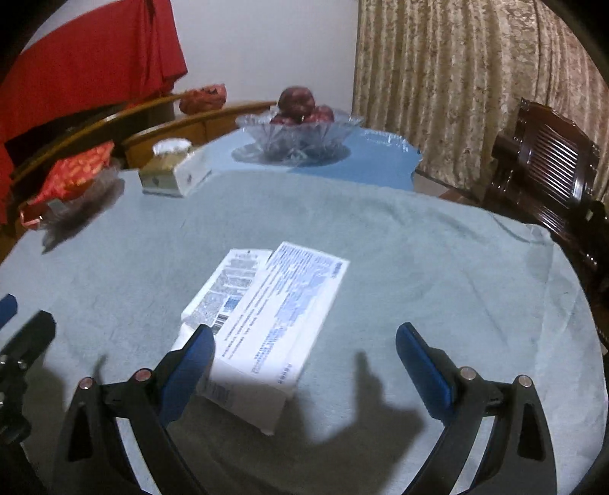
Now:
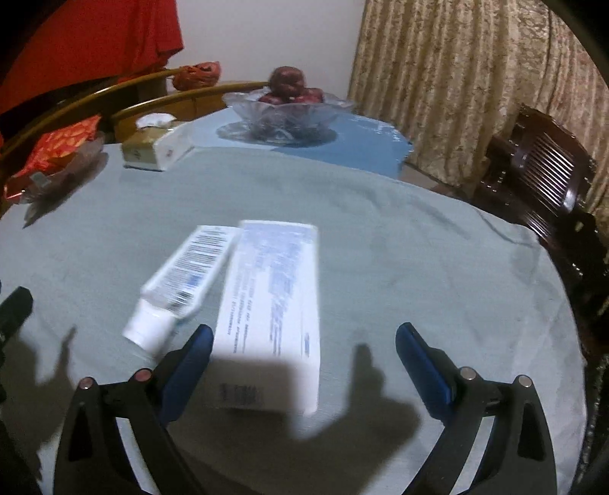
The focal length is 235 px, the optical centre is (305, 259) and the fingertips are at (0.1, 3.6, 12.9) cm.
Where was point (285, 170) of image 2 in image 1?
[306, 190]
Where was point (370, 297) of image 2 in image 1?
[400, 308]
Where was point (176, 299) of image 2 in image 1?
[214, 322]
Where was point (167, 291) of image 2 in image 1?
[205, 314]
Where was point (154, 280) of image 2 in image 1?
[193, 305]
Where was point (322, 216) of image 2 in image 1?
[346, 234]
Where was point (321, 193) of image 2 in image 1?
[344, 211]
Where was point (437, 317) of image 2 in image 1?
[462, 321]
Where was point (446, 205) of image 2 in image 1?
[461, 212]
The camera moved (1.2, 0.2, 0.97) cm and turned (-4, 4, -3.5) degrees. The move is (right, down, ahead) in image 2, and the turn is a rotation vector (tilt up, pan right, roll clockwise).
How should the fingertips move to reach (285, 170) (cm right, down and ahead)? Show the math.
In image 1: (306, 190)
Lens distortion: small
Corrected for the turn = (306, 190) rotated by (4, -4, 3.5) degrees = (294, 171)
Disparity in x = 294 - 285 = 9 px, too small to triangulate
Depth ~ 28.8 cm
Right of the camera ~ -2.6 cm
Down from the camera ~ -11.6 cm
From the fingertips = (right, down, depth) - fingertips = (-2.6, -11.6, 28.8) - (0.1, 3.6, 12.9) = (-2.7, -15.2, 15.9) cm
Between the fingers? no
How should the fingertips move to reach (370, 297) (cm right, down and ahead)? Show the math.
In image 1: (400, 308)
Lens distortion: small
Corrected for the turn = (400, 308) rotated by (4, -4, 3.5) degrees = (378, 295)
Disparity in x = 378 - 370 = 8 px, too small to triangulate
Depth ~ 17.2 cm
Right of the camera ~ 5.0 cm
Down from the camera ~ 2.9 cm
From the fingertips = (right, down, depth) - fingertips = (5.0, 2.9, 17.2) - (0.1, 3.6, 12.9) = (4.9, -0.7, 4.3) cm
Between the fingers? no
